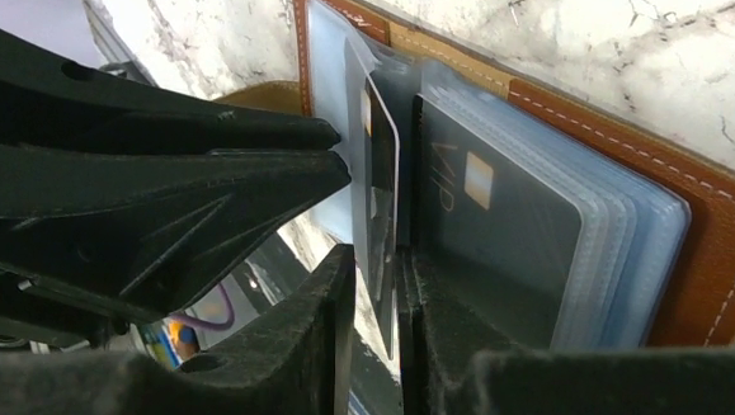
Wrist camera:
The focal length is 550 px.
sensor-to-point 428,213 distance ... 14.0 cm
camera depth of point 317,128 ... 18.3 cm
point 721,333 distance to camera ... 9.1 cm
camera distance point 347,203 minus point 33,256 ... 4.2 cm
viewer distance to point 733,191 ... 8.2 cm
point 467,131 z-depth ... 11.4 cm
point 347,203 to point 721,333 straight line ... 12.5 cm
